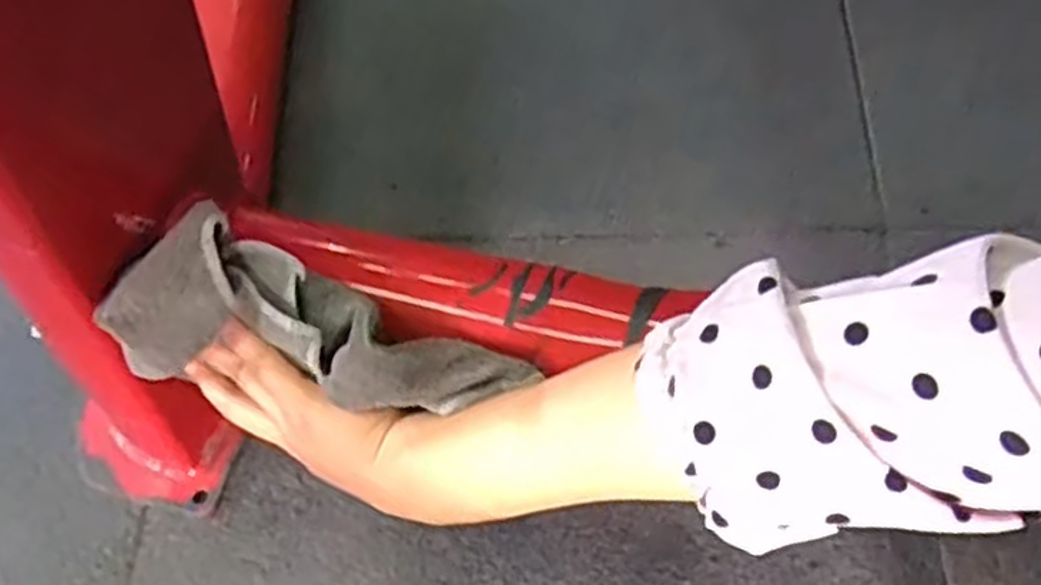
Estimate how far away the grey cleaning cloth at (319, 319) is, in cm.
41.4
